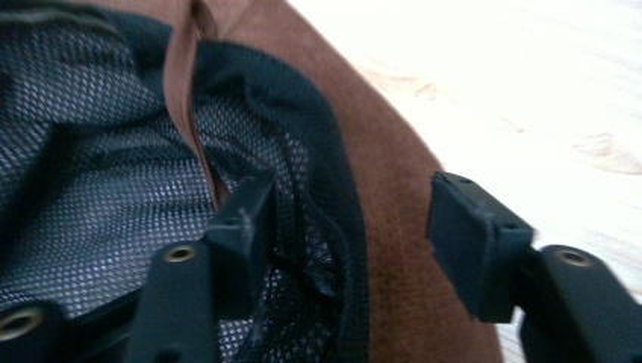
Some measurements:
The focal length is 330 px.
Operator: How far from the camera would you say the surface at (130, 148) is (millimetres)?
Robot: 159 millimetres or so.
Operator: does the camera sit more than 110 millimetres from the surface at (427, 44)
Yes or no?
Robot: Yes.
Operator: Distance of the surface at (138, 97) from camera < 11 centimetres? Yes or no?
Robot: No.
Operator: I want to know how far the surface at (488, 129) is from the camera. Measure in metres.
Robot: I'd estimate 0.188 metres.
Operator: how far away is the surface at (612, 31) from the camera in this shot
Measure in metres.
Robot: Roughly 0.221 metres from the viewpoint.
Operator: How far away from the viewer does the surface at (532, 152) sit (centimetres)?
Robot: The depth is 18.3 centimetres.
